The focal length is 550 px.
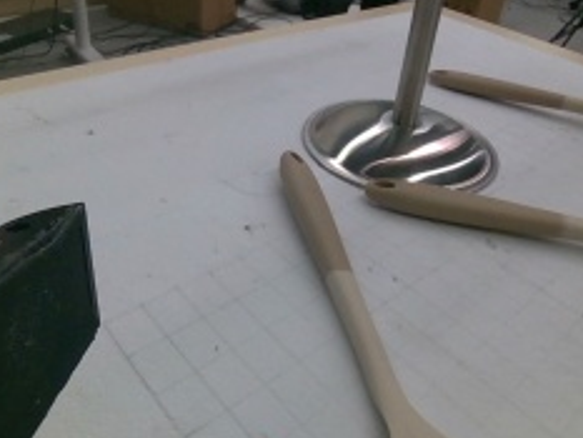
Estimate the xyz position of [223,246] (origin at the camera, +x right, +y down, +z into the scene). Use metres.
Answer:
(-0.037, 0.015, 0.305)

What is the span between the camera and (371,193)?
1.117ft

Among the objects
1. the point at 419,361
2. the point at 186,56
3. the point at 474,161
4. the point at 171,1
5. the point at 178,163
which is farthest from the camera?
the point at 171,1

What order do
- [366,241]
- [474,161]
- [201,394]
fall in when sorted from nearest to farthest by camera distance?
[201,394] → [366,241] → [474,161]

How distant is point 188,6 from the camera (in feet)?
7.422

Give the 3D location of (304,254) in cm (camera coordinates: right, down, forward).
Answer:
(0.7, 1.9, 30.5)

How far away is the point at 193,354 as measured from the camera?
24.5 cm

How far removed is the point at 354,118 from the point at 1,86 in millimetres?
287

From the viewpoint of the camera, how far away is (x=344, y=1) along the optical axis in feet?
7.957

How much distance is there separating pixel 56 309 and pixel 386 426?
176 millimetres

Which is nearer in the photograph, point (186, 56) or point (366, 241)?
point (366, 241)

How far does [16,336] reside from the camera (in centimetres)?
7.0

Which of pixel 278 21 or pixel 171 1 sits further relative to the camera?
pixel 278 21

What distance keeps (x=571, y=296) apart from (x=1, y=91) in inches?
17.01

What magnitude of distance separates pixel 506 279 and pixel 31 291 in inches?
10.87

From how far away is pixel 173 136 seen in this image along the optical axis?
395 mm

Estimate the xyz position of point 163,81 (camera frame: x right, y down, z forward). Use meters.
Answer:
(-0.111, -0.120, 0.469)

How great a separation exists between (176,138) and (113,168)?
0.184ft

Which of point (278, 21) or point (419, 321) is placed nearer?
point (419, 321)

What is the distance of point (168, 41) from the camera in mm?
2228

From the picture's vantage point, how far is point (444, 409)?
0.765 feet

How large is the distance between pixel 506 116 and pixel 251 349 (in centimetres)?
34.1

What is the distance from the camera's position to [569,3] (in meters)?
3.258
